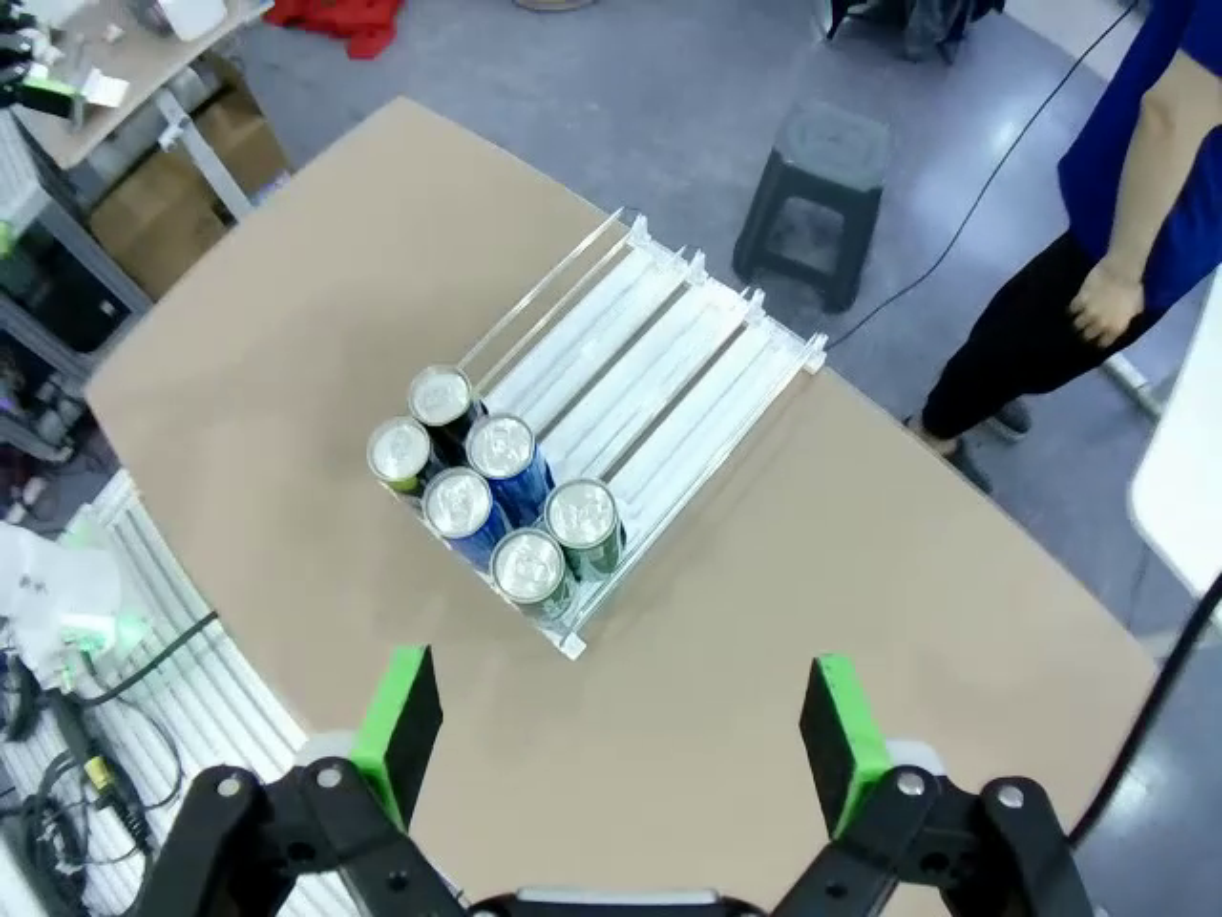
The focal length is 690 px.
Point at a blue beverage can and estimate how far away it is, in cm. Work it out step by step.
Position in the image: (503, 449)
Edge pixels: (490, 482), (536, 449)
Apparent size = sqrt((536 - 490)^2 + (482 - 449)^2) = 57 px
Actual size ≈ 4.2 cm
Distance from the camera = focal length * actual size / apparent size = 690 * 4.2 / 57 = 50.8 cm
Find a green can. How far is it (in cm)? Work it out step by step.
Position in the image: (583, 520)
Edge pixels: (561, 544), (618, 509)
Apparent size = sqrt((618 - 561)^2 + (544 - 509)^2) = 67 px
Actual size ≈ 4.7 cm
Distance from the camera = focal length * actual size / apparent size = 690 * 4.7 / 67 = 48.4 cm
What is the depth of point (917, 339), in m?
1.658
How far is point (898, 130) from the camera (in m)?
1.877
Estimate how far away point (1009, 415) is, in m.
1.524
